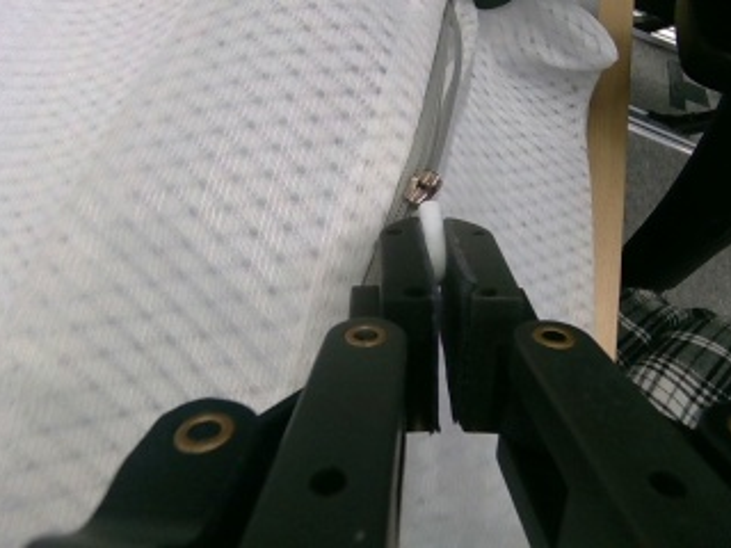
Q1. Can the camera see the metal slider right now? True or false?
A1. true

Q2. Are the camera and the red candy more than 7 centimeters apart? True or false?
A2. no red candy in this image

